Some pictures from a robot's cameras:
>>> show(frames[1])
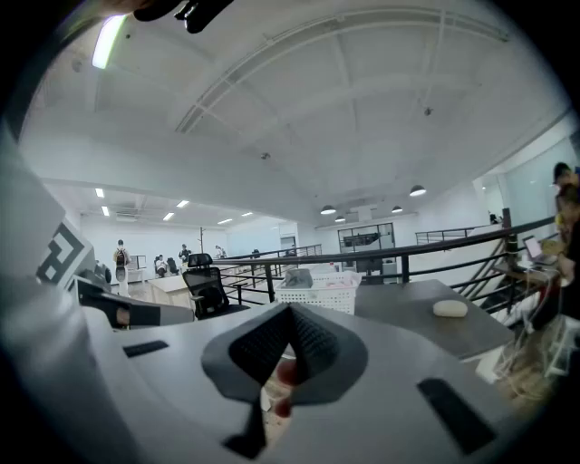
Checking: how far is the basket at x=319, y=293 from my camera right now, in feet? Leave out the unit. 1.7
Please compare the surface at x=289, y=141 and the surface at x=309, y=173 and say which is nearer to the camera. surface at x=289, y=141
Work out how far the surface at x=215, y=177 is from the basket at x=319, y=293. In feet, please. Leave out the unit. 9.9
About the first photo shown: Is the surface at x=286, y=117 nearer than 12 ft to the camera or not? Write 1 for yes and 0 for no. 1
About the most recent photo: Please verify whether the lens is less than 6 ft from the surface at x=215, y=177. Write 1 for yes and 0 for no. 0
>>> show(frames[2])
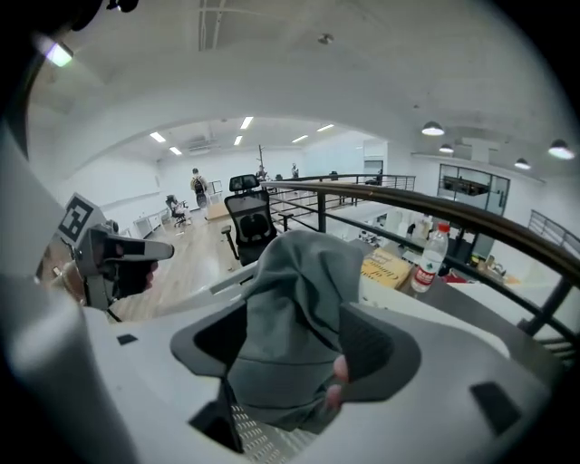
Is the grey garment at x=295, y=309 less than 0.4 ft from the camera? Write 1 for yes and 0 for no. 0
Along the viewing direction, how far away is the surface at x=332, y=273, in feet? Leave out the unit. 0.6
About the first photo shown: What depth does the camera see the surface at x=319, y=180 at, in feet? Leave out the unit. 15.6
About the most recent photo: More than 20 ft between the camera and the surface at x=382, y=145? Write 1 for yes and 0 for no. 0
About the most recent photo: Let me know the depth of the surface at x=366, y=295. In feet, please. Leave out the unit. 0.5
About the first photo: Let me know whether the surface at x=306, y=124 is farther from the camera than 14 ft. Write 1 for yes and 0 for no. 0
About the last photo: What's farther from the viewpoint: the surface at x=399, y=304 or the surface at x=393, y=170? surface at x=393, y=170
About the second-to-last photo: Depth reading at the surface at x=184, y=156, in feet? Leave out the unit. 6.4
